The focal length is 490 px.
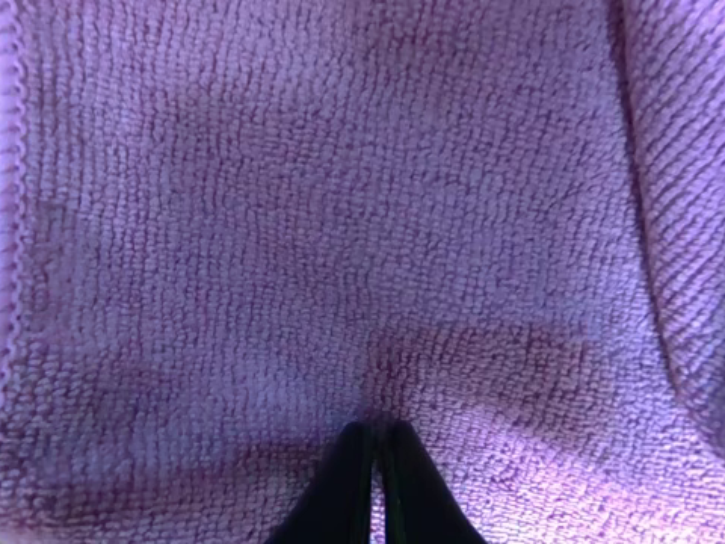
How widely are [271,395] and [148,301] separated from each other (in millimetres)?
30

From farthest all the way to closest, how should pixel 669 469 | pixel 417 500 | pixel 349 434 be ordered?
pixel 669 469 > pixel 349 434 > pixel 417 500

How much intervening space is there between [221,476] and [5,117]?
0.249ft

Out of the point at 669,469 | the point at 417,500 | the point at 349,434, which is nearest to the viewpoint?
the point at 417,500

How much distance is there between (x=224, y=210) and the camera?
0.09 m

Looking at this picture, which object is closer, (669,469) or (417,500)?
(417,500)

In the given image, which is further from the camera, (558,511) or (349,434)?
(558,511)

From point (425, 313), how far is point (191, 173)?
0.172ft

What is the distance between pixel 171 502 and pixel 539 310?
0.08 metres

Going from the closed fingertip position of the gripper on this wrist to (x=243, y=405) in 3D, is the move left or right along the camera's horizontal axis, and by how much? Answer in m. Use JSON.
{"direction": "left", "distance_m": 0.025}

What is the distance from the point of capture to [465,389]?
104 millimetres

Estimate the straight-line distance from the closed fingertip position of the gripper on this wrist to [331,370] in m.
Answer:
0.02

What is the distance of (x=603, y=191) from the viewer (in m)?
0.10

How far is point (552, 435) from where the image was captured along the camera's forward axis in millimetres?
105

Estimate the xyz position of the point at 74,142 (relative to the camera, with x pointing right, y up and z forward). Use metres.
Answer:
(-0.051, 0.023, 0.087)

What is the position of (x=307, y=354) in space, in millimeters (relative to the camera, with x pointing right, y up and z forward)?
(-11, -17, 101)

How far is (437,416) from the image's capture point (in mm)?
105

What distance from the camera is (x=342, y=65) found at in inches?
3.45

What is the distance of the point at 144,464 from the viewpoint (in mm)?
95

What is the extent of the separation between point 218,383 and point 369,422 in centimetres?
3.2

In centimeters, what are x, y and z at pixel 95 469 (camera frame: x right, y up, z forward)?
(-5.1, -3.8, 9.5)

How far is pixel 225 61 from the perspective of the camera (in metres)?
0.09

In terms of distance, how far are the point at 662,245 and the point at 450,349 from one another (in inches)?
1.90

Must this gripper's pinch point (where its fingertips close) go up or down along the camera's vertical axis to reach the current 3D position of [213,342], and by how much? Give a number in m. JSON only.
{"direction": "up", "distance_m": 0.020}

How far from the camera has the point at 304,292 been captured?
0.323 feet

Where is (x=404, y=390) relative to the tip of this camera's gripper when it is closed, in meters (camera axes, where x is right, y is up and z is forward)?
(0.008, 0.009, 0.009)
